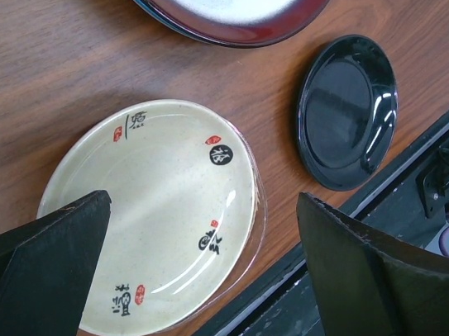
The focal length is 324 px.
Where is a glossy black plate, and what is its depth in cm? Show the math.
Location: (347, 109)
Opposite edges: (333, 190), (359, 35)
Span in the image = √((359 - 333)² + (190 - 35)²) = 157 px
Actual span ≈ 14.8 cm
Distance from the camera = focal length × actual span / span in the image = 324 × 14.8 / 157 = 30.5 cm
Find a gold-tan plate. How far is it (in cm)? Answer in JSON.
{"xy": [157, 208], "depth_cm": 21.6}
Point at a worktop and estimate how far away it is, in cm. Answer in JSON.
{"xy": [25, 68], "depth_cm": 18.0}
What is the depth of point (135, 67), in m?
0.213
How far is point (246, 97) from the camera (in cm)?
26.4
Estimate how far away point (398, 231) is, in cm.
41.1
